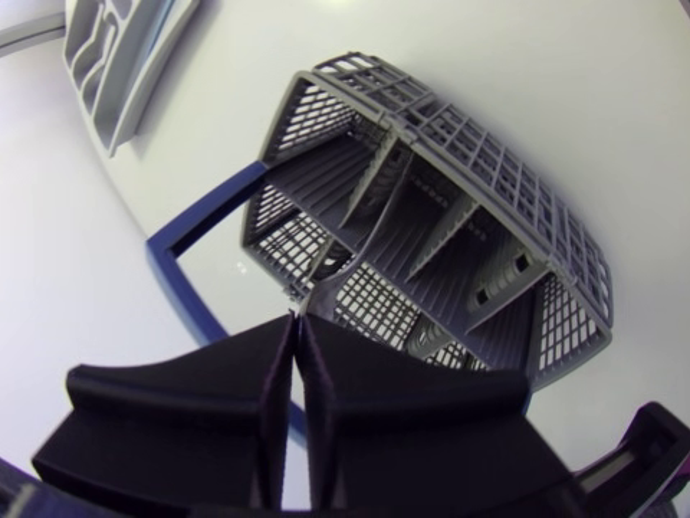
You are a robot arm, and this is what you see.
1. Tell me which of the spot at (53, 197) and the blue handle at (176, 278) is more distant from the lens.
spot at (53, 197)
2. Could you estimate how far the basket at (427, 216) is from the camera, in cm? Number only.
23.1
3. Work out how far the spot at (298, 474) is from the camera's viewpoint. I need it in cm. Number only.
67.6
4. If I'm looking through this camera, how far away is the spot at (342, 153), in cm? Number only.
22.9
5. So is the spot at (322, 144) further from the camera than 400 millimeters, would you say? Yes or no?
no
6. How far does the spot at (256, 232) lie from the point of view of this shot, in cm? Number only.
24.1
